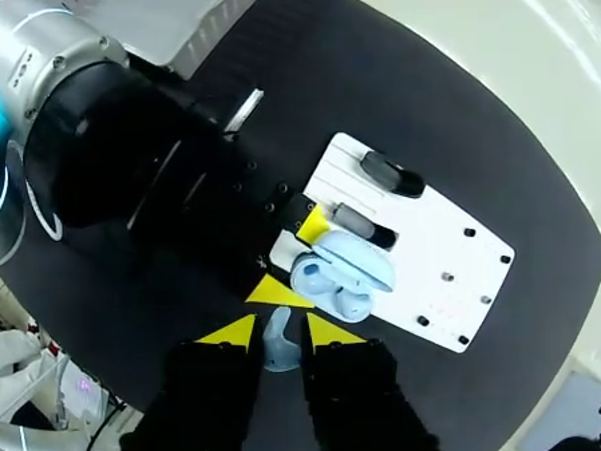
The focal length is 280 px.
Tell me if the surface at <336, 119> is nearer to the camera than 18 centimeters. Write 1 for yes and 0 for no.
0
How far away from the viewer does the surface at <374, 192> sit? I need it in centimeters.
29.1 centimeters.
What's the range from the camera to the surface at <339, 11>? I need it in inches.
11.1 inches.
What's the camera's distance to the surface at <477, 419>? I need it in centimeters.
32.7 centimeters.
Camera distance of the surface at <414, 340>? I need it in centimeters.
30.8 centimeters.
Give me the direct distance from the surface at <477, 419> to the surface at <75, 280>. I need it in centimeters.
65.4 centimeters.
